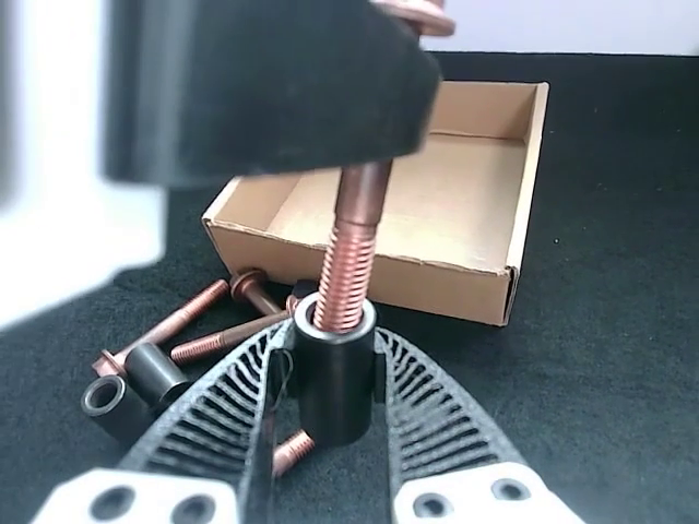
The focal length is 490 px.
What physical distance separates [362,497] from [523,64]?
37.0 centimetres

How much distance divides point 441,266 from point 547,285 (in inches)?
2.83

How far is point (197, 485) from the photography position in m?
0.07

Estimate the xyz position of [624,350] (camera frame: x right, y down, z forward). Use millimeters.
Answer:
(125, 43, 224)

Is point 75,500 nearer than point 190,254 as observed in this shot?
Yes

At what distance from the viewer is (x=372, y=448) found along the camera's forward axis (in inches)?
8.37

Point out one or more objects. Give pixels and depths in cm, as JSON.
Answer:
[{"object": "black sleeve", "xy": [333, 383], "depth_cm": 11.7}]

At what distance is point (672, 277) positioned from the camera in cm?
24.8

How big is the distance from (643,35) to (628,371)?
308 millimetres

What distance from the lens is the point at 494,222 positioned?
28.4 centimetres

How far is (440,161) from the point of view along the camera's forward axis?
0.33 m

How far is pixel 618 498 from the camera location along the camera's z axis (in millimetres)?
183

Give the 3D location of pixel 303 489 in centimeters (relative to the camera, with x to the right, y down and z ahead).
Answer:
(-1.7, 9.7, 20.5)

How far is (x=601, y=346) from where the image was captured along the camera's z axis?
228mm

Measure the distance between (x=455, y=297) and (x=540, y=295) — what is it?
0.05 m

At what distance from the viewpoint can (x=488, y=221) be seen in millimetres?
285

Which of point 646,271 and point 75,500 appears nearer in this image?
point 75,500

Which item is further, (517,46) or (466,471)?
(517,46)
